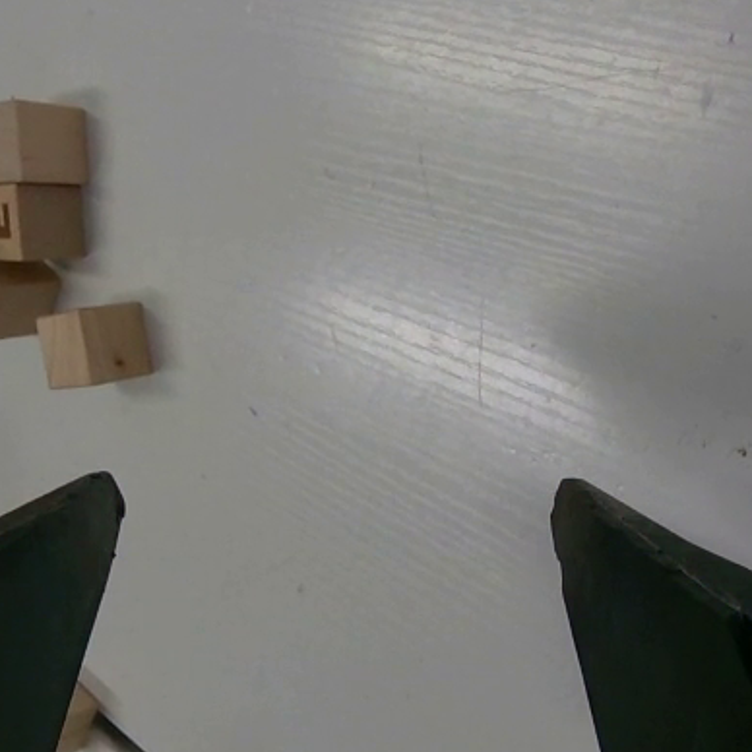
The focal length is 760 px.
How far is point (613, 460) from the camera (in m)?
0.206
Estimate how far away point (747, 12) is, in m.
0.169
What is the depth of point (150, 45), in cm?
27.8
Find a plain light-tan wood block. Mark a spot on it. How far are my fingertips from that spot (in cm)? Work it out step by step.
Where the fingertips would meet: pixel (333, 491), depth ≈ 14.9 cm
Plain light-tan wood block: pixel (31, 140), depth ≈ 29.0 cm
Ahead = object depth - fingertip depth = 29.0 - 14.9 = 14.1 cm
Right of the fingertips ≈ -12.1 cm
Down from the fingertips ≈ -11.7 cm
Total distance = √(ahead² + right² + down²) = √(14.1² + (-12.1)² + (-11.7)²) = 22.0 cm
